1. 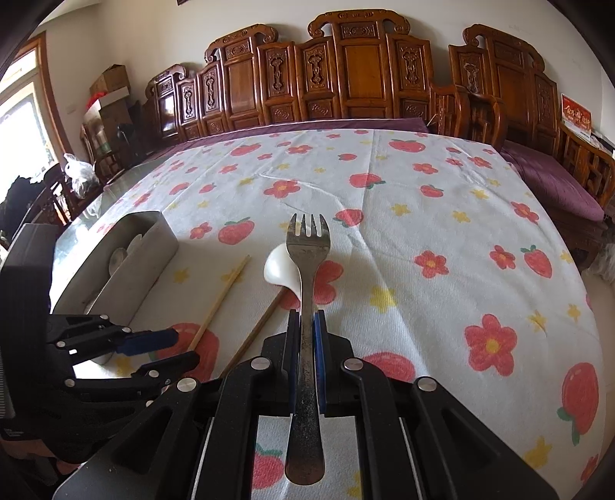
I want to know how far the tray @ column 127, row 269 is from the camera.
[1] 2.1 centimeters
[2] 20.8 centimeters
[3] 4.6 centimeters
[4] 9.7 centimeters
[2] 20.8 centimeters
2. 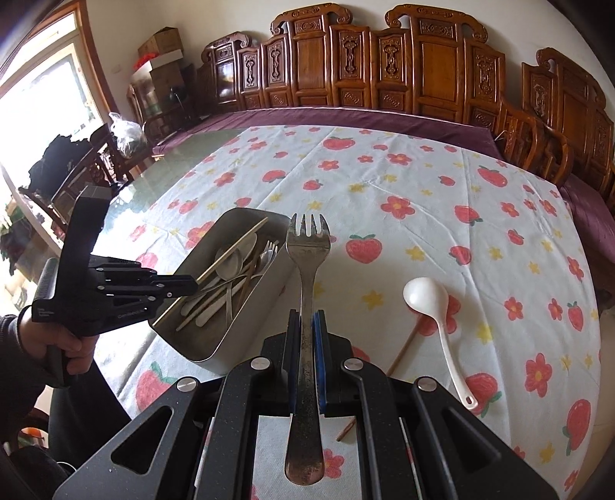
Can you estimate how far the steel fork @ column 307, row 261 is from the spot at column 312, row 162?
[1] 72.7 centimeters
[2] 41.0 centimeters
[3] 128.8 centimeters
[2] 41.0 centimeters
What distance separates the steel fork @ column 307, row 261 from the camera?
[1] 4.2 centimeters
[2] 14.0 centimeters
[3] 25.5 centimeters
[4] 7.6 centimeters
[2] 14.0 centimeters
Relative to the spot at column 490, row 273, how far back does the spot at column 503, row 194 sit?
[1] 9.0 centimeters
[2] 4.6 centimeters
[1] 9.0 centimeters
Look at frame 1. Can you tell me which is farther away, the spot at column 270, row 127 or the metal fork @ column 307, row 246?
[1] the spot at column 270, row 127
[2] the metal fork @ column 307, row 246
[1] the spot at column 270, row 127
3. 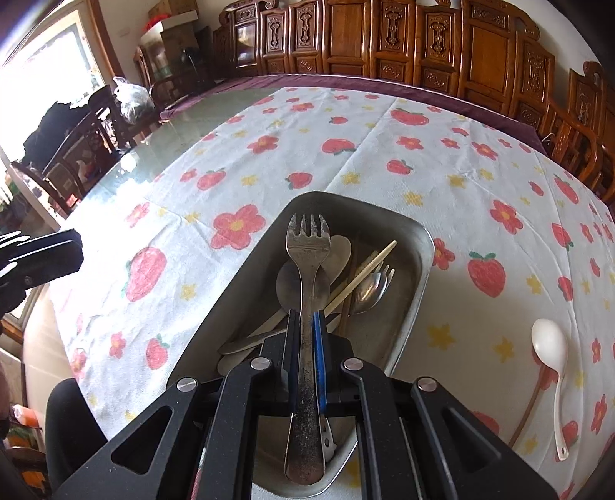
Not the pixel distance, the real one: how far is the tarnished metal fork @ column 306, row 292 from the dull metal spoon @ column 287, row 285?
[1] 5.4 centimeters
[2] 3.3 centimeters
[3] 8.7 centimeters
[1] 5.4 centimeters
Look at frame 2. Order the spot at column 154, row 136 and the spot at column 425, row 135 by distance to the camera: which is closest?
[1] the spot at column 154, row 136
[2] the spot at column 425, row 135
[2] the spot at column 425, row 135
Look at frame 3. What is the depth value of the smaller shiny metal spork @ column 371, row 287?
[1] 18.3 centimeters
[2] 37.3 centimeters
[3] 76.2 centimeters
[1] 18.3 centimeters
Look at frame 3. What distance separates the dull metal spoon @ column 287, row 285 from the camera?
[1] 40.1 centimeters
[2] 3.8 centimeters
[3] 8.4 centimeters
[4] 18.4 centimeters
[4] 18.4 centimeters
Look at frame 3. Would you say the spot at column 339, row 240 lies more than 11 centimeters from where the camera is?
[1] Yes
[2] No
[1] Yes
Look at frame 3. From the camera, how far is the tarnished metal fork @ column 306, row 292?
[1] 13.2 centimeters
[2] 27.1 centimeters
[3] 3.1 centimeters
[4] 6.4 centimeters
[1] 13.2 centimeters
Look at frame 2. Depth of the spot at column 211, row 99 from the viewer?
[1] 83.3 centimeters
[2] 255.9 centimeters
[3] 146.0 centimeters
[3] 146.0 centimeters
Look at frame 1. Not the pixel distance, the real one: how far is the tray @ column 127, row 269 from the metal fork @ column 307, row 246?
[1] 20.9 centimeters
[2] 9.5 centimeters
[1] 20.9 centimeters
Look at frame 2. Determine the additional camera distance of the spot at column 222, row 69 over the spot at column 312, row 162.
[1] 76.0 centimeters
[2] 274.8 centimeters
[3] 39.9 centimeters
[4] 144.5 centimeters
[1] 76.0 centimeters
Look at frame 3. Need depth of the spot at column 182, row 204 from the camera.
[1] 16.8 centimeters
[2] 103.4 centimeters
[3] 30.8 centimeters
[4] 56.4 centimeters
[3] 30.8 centimeters
